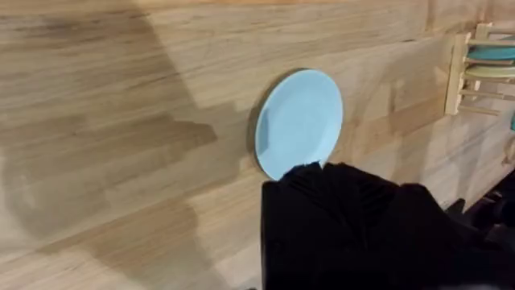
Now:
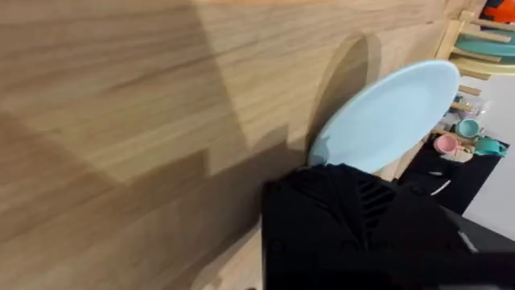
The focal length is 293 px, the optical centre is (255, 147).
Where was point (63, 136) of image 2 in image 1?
[114, 107]
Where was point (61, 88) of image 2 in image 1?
[112, 90]
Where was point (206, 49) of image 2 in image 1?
[173, 74]
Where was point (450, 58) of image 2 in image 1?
[468, 67]
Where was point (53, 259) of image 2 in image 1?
[112, 159]
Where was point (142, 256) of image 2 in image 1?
[153, 175]
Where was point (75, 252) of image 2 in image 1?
[120, 159]
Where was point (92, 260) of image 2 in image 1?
[128, 166]
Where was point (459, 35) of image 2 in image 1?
[470, 46]
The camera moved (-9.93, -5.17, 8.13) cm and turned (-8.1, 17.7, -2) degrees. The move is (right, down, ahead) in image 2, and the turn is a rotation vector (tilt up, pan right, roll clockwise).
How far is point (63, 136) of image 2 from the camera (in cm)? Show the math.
Match in image 1: (114, 107)
Lens distortion: small
Without the rotation = (114, 107) rotated by (8.1, -17.7, 2) degrees = (-28, 40)
Disparity in y = 40 - 136 = -96 px
Pixels from centre = 40 - 147 = -107 px
Depth = (focal length * move down - pixels from centre * move ahead) / disparity = (293 * (-5.17) - (-107) * 8.13) / (-96) = (-1514.81 - (-869.91)) / (-96) = -644.9 / (-96) = 6.7 cm
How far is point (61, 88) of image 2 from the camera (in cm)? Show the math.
Match in image 1: (112, 90)
Lens distortion: small
Without the rotation = (112, 90) rotated by (8.1, -17.7, 2) degrees = (-33, 16)
Disparity in x = -33 - 61 = -94 px
Pixels from centre = -33 - 255 = -288 px
Depth = (focal length * move right - pixels from centre * move ahead) / disparity = (293 * (-9.93) - (-288) * 8.13) / (-94) = (-2909.49 - (-2341.44)) / (-94) = -568.05 / (-94) = 6.0 cm
